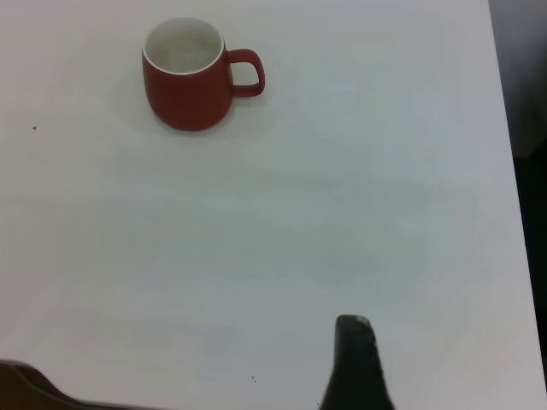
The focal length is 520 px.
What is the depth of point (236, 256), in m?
0.51
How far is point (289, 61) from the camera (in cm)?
63.2
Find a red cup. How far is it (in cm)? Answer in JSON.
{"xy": [189, 77], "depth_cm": 49.7}
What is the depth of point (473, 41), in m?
0.66
